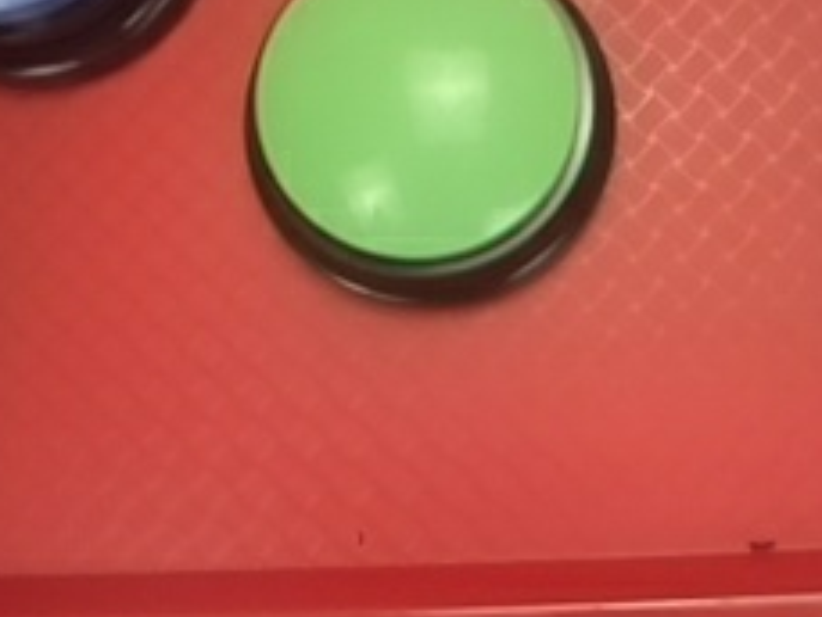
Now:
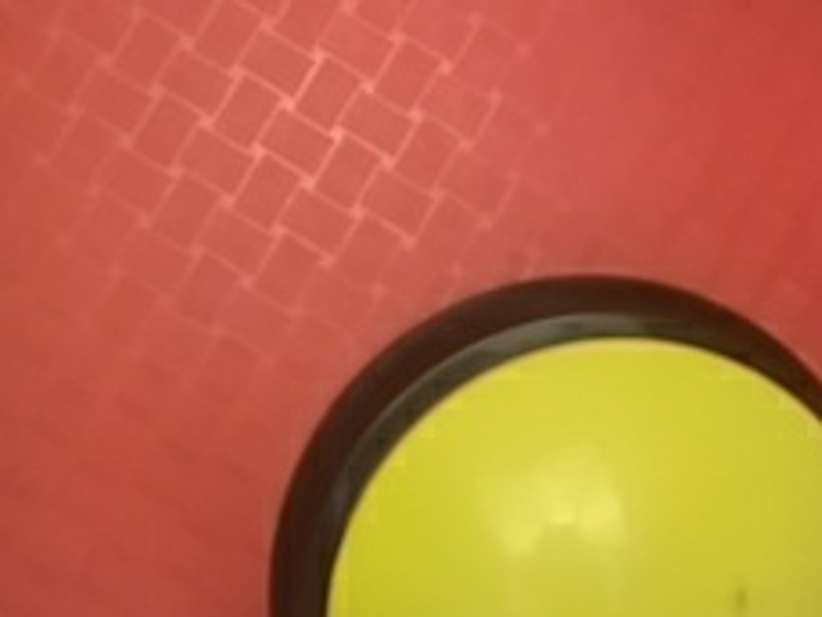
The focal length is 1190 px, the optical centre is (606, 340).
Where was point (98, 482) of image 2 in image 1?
[804, 202]
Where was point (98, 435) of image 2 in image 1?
[810, 176]
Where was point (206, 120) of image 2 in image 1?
out of view
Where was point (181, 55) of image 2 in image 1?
out of view
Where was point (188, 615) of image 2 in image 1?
out of view
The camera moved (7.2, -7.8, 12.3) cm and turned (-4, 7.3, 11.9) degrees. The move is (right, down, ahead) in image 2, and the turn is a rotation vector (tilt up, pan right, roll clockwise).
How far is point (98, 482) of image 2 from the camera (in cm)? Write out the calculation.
Same point in image 1: (804, 202)
Lens distortion: small
Without the rotation = (804, 202) rotated by (4, -7.3, -11.9) degrees = (612, 97)
Disparity in x = 612 − 98 = 514 px
Pixels from centre = 612 − 606 = 6 px
Depth = (focal length × move right − pixels from centre × move ahead) ÷ disparity = (1190 × 7.2 − 6 × 12.3) ÷ 514 = (8568 − 73.8) ÷ 514 = 8494.2 ÷ 514 = 16.5 cm
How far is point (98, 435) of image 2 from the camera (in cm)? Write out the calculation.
Same point in image 1: (810, 176)
Lens distortion: small
Without the rotation = (810, 176) rotated by (4, -7.3, -11.9) degrees = (612, 70)
Disparity in x = 612 − 98 = 514 px
Pixels from centre = 612 − 606 = 6 px
Depth = (focal length × move right − pixels from centre × move ahead) ÷ disparity = (1190 × 7.2 − 6 × 12.3) ÷ 514 = (8568 − 73.8) ÷ 514 = 8494.2 ÷ 514 = 16.5 cm
